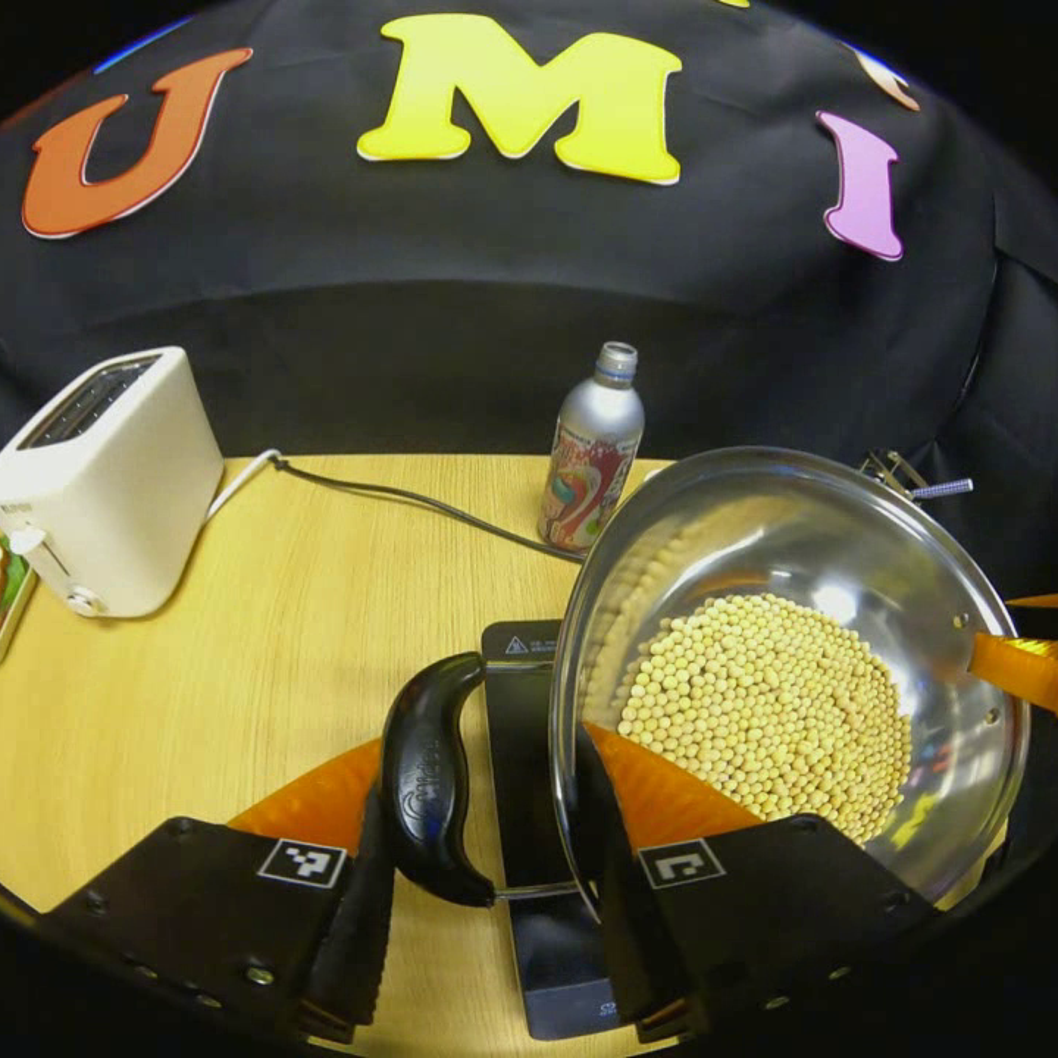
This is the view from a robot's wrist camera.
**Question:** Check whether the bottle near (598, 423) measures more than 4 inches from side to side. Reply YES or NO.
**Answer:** NO.

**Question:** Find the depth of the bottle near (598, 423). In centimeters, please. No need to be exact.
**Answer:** 30 centimeters.

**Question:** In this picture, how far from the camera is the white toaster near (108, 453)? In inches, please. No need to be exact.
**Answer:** 8 inches.

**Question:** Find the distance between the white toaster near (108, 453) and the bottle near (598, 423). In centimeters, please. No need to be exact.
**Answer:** 33 centimeters.

